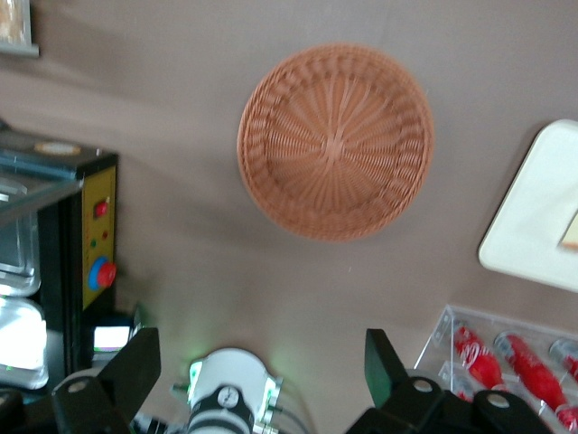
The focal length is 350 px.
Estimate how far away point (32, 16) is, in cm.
53.1
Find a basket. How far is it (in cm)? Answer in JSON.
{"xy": [336, 139], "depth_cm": 56.4}
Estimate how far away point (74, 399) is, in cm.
9.9
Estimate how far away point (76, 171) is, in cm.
48.3
